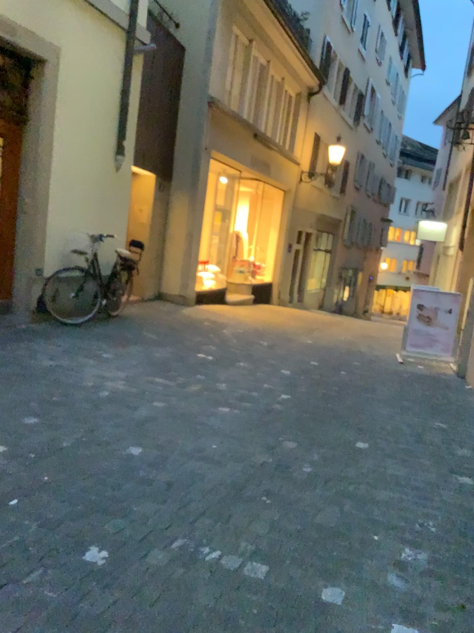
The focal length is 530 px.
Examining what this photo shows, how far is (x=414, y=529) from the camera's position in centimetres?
256

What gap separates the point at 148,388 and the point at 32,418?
112 cm

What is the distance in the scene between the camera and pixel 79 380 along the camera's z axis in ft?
14.0

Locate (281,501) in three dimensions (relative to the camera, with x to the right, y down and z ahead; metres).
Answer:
(0.23, 0.97, 2.69)

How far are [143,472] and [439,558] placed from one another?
1510mm

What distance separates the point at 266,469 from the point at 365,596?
1090mm

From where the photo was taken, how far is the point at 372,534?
2471 millimetres

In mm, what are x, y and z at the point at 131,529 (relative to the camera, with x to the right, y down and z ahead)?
(-459, 956, 2314)

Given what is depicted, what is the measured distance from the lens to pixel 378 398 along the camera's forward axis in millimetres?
4875

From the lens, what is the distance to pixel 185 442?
334 centimetres

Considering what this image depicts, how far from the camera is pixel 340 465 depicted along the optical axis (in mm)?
3246

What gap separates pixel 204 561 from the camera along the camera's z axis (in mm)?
2139

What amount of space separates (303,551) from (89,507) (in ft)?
3.28

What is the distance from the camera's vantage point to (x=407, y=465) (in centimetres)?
336

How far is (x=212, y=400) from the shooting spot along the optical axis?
425cm

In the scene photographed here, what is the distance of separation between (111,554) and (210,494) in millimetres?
670

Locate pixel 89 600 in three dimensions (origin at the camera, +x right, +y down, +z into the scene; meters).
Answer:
(-0.51, 1.02, 1.85)
